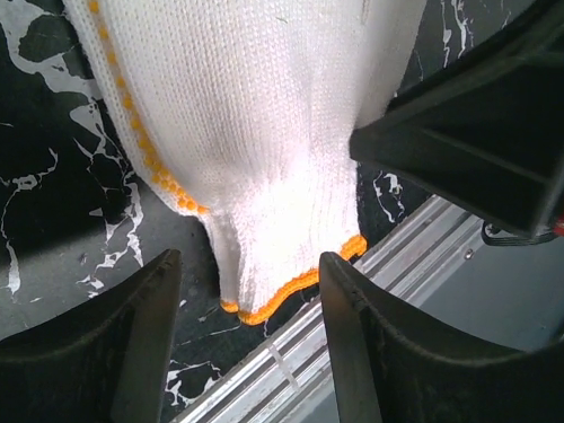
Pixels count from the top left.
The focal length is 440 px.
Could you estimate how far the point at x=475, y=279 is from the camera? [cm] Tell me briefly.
Estimated at 40.5cm.
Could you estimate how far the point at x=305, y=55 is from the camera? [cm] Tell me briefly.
Estimated at 15.6cm.
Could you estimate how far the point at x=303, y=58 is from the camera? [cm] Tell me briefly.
Estimated at 15.6cm.
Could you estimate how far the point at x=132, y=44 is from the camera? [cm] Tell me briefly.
Estimated at 12.0cm.
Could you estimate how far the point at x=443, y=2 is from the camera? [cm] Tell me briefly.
Estimated at 22.2cm.
